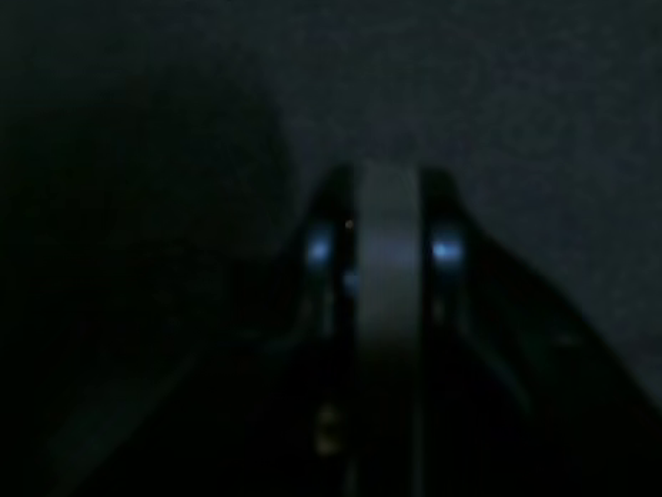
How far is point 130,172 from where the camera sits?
0.500 feet

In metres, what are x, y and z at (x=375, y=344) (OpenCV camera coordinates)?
(0.005, 0.011, 0.090)

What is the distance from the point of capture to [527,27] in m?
0.151

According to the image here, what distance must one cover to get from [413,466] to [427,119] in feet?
0.258

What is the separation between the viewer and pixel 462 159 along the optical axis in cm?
15.5

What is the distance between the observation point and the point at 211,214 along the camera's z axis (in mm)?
155

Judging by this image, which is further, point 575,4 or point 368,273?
point 575,4

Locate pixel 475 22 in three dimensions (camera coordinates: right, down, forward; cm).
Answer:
(2.8, -4.3, 15.0)

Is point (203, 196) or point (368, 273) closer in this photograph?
point (368, 273)

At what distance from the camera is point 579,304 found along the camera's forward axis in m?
0.162

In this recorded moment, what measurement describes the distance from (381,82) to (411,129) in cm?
1.1

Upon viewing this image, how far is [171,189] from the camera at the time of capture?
153 millimetres

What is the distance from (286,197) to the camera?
6.10 inches

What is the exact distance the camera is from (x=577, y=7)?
150 mm

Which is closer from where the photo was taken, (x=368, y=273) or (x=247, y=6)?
(x=368, y=273)

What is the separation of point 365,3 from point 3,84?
0.067 meters

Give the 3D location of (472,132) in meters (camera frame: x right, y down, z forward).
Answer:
(0.028, -0.023, 0.154)

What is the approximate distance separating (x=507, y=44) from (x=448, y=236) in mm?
72

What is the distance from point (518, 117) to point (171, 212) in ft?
0.230

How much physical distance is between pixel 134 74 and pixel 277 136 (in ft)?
0.091

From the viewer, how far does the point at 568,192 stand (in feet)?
0.517
